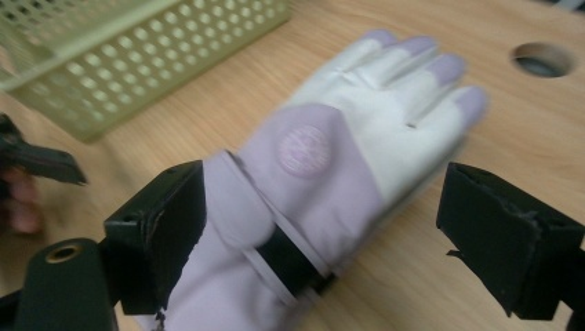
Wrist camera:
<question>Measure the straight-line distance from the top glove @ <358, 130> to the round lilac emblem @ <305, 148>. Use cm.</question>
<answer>3.4 centimetres</answer>
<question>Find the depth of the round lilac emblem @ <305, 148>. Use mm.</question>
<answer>161 millimetres</answer>
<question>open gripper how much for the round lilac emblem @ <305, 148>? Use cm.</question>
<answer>2.8 centimetres</answer>
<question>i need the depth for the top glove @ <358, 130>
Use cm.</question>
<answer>17.2 centimetres</answer>
